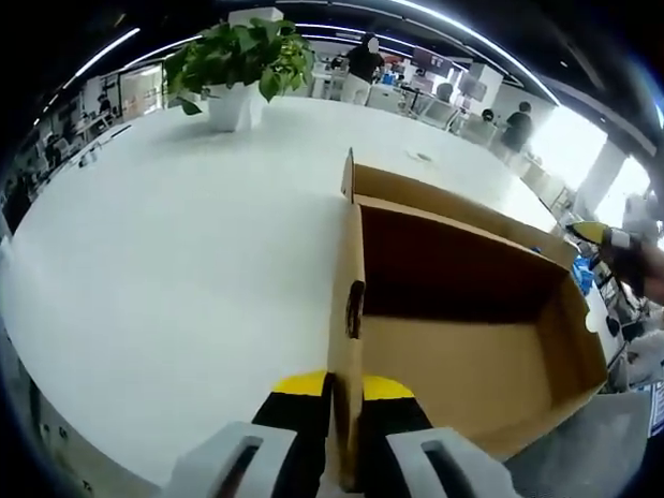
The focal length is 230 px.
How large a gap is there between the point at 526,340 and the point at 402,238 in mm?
199

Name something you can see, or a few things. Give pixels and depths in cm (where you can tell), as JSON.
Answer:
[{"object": "potted plant", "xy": [235, 63]}, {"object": "white table", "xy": [151, 257], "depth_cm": 19.6}, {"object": "open cardboard shoe box", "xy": [462, 311], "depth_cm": 18.3}]

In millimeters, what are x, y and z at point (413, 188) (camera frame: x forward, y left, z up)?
(264, -101, 77)

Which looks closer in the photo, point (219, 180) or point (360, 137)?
point (219, 180)

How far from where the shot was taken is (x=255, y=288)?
0.642 feet

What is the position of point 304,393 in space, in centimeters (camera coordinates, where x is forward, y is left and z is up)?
(8.0, 1.2, -6.0)

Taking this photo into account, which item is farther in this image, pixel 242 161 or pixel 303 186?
pixel 242 161

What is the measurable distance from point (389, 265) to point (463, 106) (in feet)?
12.670

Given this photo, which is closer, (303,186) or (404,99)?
(303,186)

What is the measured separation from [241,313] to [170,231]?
151 millimetres

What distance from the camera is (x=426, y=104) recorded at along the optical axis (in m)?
2.070

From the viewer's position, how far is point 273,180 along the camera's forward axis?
313mm

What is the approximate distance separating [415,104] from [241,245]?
3122 millimetres

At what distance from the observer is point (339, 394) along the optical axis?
89 mm

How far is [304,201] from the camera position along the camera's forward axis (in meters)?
0.291

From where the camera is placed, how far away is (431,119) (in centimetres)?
214.7

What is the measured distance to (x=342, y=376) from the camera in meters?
0.090

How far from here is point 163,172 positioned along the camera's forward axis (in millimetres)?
308
